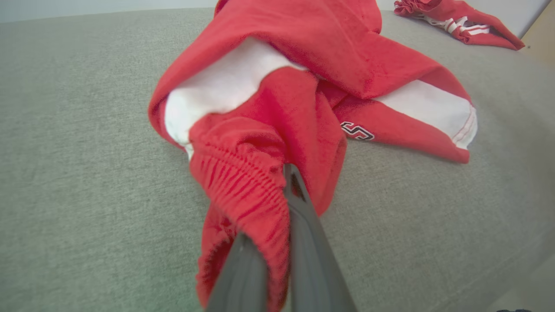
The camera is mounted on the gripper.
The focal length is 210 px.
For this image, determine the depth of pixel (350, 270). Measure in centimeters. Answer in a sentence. The camera is separated from pixel (350, 270) by 11.3 centimetres.
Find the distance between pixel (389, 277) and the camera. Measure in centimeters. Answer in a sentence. From the viewpoint of this photo, pixel (389, 277) is 11.3 centimetres away.
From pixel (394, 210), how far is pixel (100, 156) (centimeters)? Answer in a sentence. A string stretched from pixel (394, 210) to pixel (100, 156) would measure 18.9 centimetres.
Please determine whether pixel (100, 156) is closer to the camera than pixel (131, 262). no
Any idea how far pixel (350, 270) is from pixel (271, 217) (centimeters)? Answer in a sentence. A string stretched from pixel (350, 270) to pixel (271, 217) would measure 7.0 centimetres.
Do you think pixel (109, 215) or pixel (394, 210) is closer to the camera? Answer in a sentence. When pixel (109, 215) and pixel (394, 210) are compared by distance to the camera, the closer is pixel (109, 215).
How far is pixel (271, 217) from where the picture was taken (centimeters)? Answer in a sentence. The picture puts pixel (271, 217) at a depth of 7.2 centimetres.
